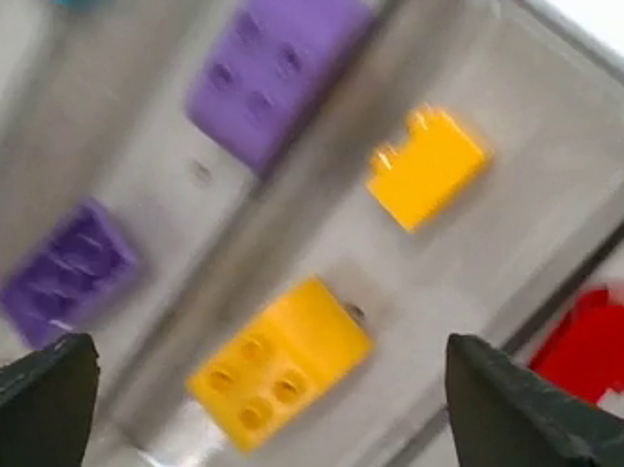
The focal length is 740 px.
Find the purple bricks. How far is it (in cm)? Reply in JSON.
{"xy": [274, 63], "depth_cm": 21.2}
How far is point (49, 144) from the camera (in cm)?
29.9
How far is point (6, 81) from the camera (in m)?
0.30
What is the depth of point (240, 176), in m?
0.27
